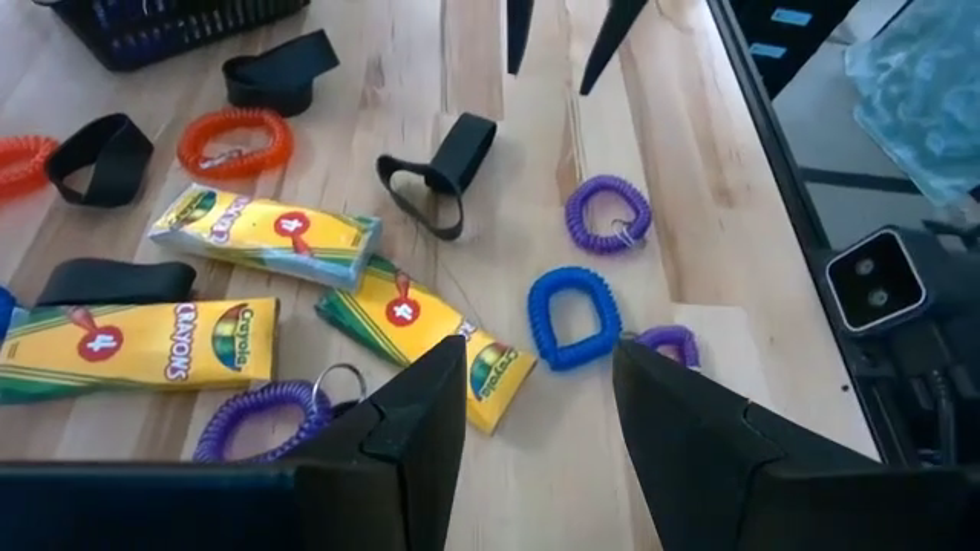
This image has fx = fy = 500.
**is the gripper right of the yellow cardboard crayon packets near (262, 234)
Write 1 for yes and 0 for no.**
1

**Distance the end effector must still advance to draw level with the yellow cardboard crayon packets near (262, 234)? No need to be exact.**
11 centimeters.

